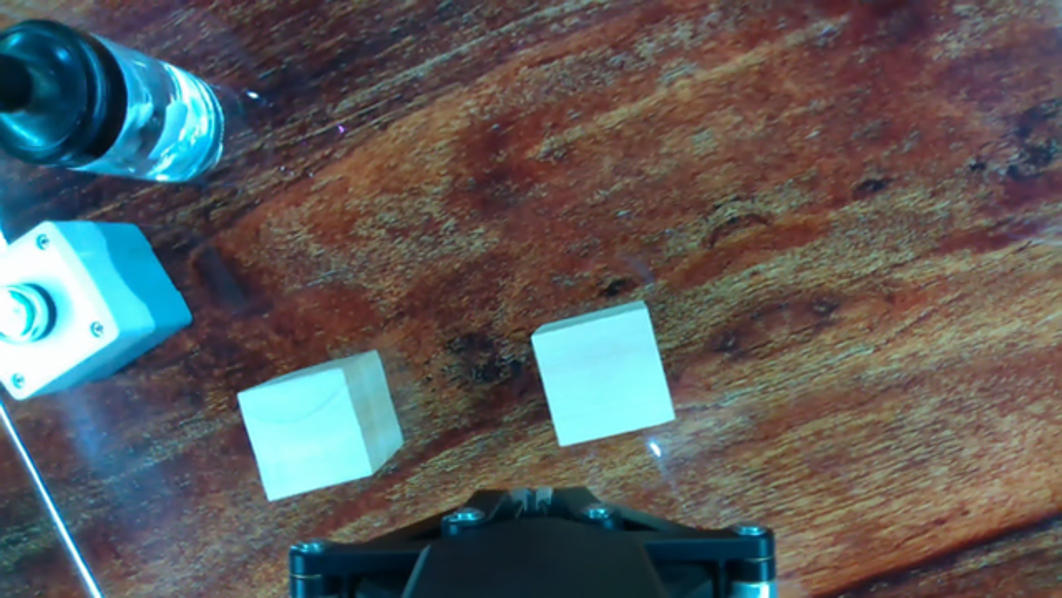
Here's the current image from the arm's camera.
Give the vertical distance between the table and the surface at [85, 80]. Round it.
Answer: approximately 4 inches
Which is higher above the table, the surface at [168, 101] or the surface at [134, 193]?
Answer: the surface at [168, 101]
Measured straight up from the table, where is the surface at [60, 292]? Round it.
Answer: approximately 3 inches
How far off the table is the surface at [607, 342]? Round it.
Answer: approximately 2 inches
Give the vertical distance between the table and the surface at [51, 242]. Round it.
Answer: approximately 3 inches
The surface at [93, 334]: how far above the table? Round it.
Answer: approximately 3 inches
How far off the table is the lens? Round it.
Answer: approximately 17 inches
